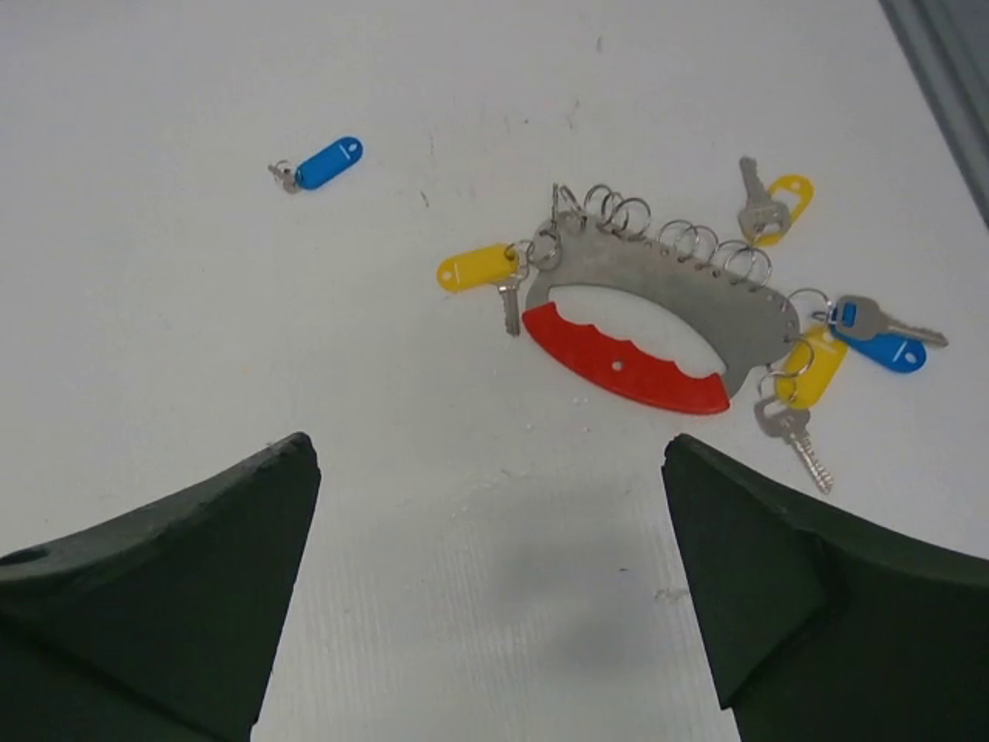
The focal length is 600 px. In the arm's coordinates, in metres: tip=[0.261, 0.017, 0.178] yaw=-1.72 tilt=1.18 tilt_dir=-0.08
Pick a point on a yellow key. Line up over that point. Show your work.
Yellow key: pixel (795, 184)
Going straight down, the gripper lands at: (549, 502)
Gap right in the image ≈ 0.141 m
Gap up in the image ≈ 0.171 m
Image right, in the arm's axes = (cos(yaw), sin(yaw)) = (cos(-1.72), sin(-1.72)) = (-0.149, -0.989)
Image up, in the arm's axes = (-sin(yaw), cos(yaw)) = (0.989, -0.149)
Move = gap right · image right + gap up · image up = 0.141 · (-0.149, -0.989) + 0.171 · (0.989, -0.149) = (0.148, -0.165) m
Goal = tip + move = (0.261, 0.017) + (0.148, -0.165) = (0.409, -0.148) m
Distance to move = √(0.148² + (-0.165)²) = 0.222 m
Lined up before moving (within 0.02 m)? 0.222 ≥ 0.02, so no
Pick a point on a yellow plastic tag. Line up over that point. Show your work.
Yellow plastic tag: pixel (482, 266)
Going straight down, the gripper lands at: (549, 502)
Gap right in the image ≈ -0.035 m
Gap up in the image ≈ 0.133 m
Image right, in the arm's axes = (cos(yaw), sin(yaw)) = (cos(-1.72), sin(-1.72)) = (-0.149, -0.989)
Image up, in the arm's axes = (-sin(yaw), cos(yaw)) = (0.989, -0.149)
Move = gap right · image right + gap up · image up = -0.035 · (-0.149, -0.989) + 0.133 · (0.989, -0.149) = (0.137, 0.015) m
Goal = tip + move = (0.261, 0.017) + (0.137, 0.015) = (0.398, 0.032) m
Distance to move = √(0.137² + 0.015²) = 0.138 m
Lined up before moving (within 0.02 m)? 0.138 ≥ 0.02, so no
